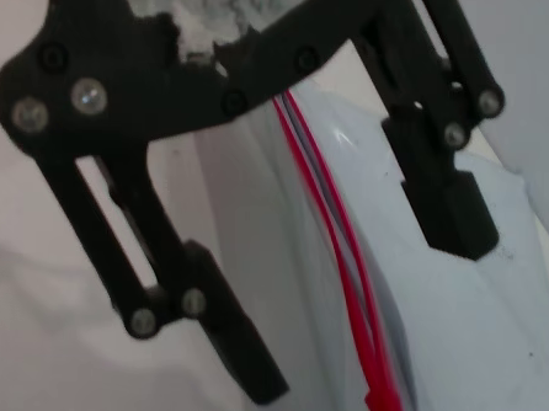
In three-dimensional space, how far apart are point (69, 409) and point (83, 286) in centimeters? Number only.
4.6
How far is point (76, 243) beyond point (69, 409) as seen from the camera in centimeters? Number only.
3.6
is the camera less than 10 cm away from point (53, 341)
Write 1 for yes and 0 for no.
0
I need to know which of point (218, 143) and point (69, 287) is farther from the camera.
point (218, 143)
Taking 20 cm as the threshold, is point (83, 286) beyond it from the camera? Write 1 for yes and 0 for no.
1
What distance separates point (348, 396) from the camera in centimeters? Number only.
28.6
